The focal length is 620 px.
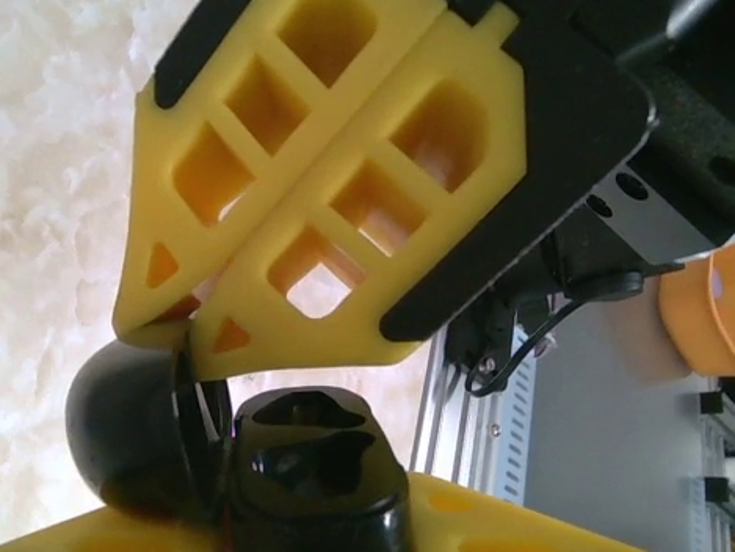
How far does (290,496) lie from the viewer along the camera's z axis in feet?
0.215

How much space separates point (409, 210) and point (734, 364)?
2.735 ft

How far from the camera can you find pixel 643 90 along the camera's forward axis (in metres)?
0.067

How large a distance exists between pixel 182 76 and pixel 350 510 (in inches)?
2.27

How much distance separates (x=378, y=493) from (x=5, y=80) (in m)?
0.293

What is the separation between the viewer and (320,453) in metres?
0.075

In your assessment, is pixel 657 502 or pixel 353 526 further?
pixel 657 502

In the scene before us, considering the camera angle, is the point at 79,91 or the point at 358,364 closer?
the point at 358,364

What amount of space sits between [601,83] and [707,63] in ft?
0.106

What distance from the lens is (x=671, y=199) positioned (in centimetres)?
10.9

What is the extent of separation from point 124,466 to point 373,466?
0.028 metres

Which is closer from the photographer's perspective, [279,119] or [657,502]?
[279,119]

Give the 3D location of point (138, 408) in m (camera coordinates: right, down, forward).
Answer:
(-0.025, 0.014, 0.065)

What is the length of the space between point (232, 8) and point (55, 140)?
25.1 cm

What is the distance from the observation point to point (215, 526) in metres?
0.068

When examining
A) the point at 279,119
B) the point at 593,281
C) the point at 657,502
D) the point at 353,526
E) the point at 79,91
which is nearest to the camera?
the point at 353,526

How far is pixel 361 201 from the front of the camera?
0.082 meters

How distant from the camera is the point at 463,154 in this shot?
0.079 metres

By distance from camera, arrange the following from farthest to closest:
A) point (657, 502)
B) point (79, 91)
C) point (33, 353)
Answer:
1. point (657, 502)
2. point (79, 91)
3. point (33, 353)

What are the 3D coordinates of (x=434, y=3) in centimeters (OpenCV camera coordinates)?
(0.8, -3.1, 7.2)

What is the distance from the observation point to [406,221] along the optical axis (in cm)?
8.0

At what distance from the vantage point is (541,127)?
0.230 ft

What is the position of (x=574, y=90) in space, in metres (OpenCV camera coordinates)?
(0.022, -0.020, 0.069)
